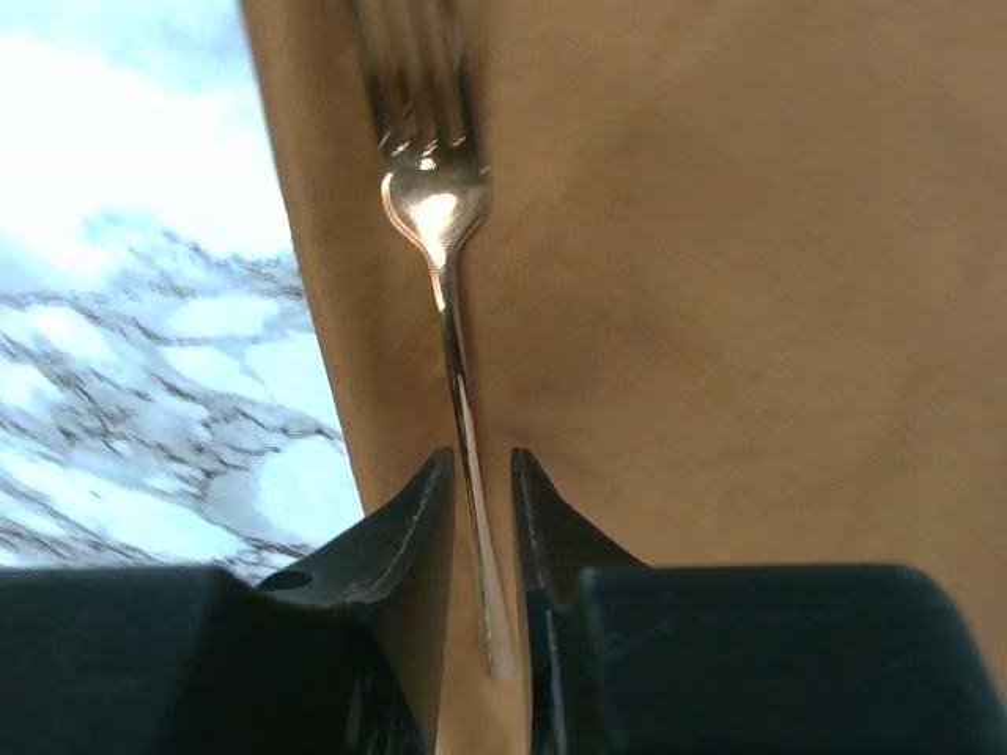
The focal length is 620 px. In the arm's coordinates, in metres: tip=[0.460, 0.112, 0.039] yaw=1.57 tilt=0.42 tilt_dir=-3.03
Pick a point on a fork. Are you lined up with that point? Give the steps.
Fork: at (430, 213)
Going straight down, the gripper lands at: (488, 420)
Gap right in the image ≈ -0.012 m
Gap up in the image ≈ 0.056 m
Image right, in the arm's axes = (cos(yaw), sin(yaw)) = (cos(1.57), sin(1.57)) = (0.001, 1.000)
Image up, in the arm's axes = (-sin(yaw), cos(yaw)) = (-1.000, 0.001)
Move = gap right × image right + gap up × image up = -0.012 × (0.001, 1.000) + 0.056 × (-1.000, 0.001) = (-0.056, -0.012) m
New position = tip + move = (0.460, 0.112) + (-0.056, -0.012) = (0.404, 0.100) m
Length of the move = √((-0.056)² + (-0.012)²) = 0.057 m
Lined up (within 0.02 m)? 0.057 ≥ 0.02, so no
